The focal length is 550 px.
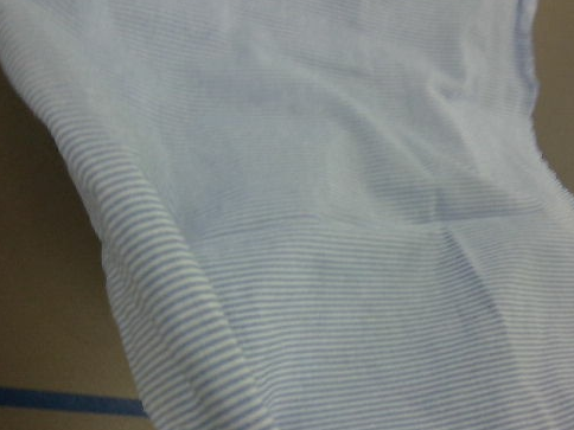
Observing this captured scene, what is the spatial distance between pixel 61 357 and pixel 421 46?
281mm

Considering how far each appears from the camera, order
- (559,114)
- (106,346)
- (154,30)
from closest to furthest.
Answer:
(154,30), (106,346), (559,114)

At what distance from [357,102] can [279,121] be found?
55mm

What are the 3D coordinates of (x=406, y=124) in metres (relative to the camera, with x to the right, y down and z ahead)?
(0.072, -0.054, 0.335)

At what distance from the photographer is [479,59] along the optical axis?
0.38 m

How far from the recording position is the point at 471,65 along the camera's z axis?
0.38 metres

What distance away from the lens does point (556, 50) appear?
438mm

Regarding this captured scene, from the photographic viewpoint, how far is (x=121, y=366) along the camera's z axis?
29.4 centimetres

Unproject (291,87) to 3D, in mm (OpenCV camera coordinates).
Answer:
(2, -69, 301)

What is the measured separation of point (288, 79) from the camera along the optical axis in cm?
30.1

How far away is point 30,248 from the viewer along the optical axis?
0.27 meters

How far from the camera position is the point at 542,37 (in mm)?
428

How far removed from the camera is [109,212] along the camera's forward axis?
0.591ft

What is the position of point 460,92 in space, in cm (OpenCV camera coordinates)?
(11.5, -8.1, 37.1)

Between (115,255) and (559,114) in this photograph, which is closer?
(115,255)

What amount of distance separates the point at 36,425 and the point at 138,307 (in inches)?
5.33

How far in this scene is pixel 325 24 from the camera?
321 mm

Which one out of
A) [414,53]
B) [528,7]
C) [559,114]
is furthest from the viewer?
[559,114]

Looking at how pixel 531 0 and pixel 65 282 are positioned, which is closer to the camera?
pixel 65 282

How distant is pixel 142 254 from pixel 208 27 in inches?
5.90

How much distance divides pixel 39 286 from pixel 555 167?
387 millimetres

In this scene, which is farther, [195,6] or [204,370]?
[195,6]

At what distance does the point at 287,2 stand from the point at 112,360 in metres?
0.22
